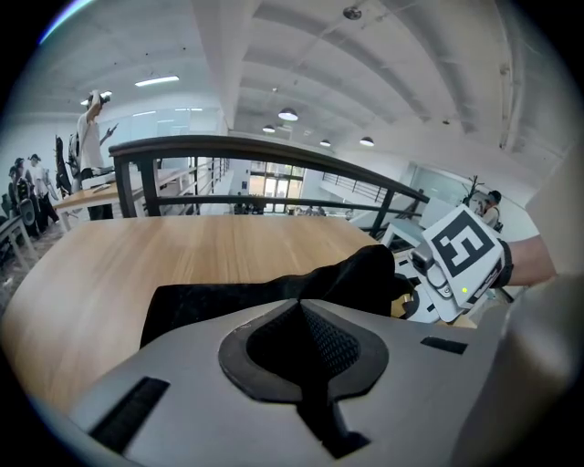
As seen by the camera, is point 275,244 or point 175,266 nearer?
point 175,266

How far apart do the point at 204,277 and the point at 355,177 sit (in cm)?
79.2

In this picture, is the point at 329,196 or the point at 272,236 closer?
the point at 272,236

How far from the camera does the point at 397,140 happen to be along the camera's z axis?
411.5 centimetres

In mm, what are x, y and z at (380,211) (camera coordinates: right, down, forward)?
(687, -168, 1020)

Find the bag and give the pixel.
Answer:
(209, 301)

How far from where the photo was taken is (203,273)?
0.228m

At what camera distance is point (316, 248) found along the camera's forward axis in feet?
1.243

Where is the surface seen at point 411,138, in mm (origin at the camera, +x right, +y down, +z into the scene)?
(4226, -3462, 3632)

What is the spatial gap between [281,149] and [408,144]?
20.172 ft

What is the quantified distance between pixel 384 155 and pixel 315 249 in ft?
21.944

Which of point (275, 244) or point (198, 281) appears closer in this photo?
point (198, 281)

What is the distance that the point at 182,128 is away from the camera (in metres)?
3.098

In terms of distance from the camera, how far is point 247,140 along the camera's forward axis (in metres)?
0.443

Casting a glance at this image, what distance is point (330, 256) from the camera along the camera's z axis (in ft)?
1.169

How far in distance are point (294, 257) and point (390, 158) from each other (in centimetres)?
664.8

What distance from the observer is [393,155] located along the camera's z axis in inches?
178.53

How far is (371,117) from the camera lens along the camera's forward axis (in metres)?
4.079
